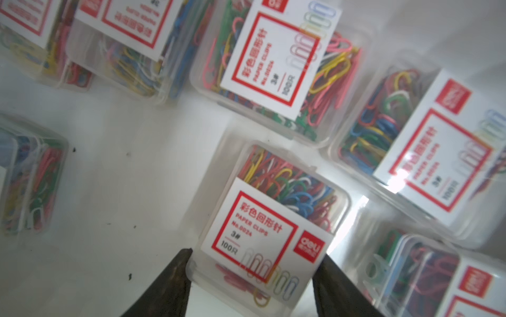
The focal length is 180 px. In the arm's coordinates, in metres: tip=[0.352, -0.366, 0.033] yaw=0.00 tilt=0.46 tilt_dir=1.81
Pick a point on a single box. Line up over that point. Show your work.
Single box: at (273, 219)
Spot straight below the gripper: (251, 258)
Offset right in the image ≈ 0.012 m
Offset up in the image ≈ 0.025 m
Image right, in the arm's axes = (cos(yaw), sin(yaw)) = (cos(0.00), sin(0.00)) = (1.000, 0.000)
Image up, in the arm's axes = (-sin(yaw), cos(yaw)) = (0.000, 1.000)
Move = offset right × image right + offset up × image up = 0.012 × (1.000, 0.000) + 0.025 × (0.000, 1.000) = (0.012, 0.025) m
New position = tip + move = (0.352, -0.366) + (0.012, 0.025) = (0.364, -0.341) m
Length of the move = √(0.012² + 0.025²) = 0.028 m
Lined up before the move (within 0.02 m)? 0.028 ≥ 0.02, so no
